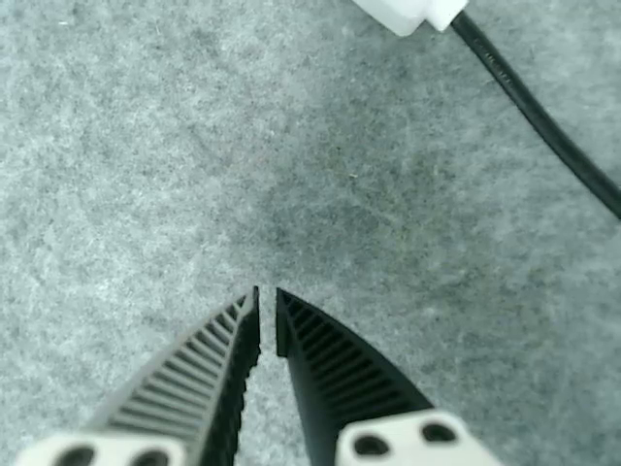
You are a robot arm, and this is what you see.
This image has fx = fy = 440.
Work out how far the surface at (481, 66) is from the surface at (455, 354).

Approximately 0.086 m.

Work out how far the surface at (114, 282) is from the surface at (174, 257).

Approximately 0.024 m.

Work out how far the surface at (280, 424) is from the surface at (46, 221).

Approximately 0.109 m.

camera to the surface at (46, 221) distance pls

Approximately 0.157 m.

The surface at (280, 424) vs the surface at (481, 66): is the first one nearer the camera? Yes or no?

No.

what depth is the surface at (114, 282) at

Approximately 0.155 m.

How far away from the viewer does the surface at (436, 369) sit?

Approximately 0.138 m.

Camera-to-surface at (174, 257) range?

Approximately 0.150 m.

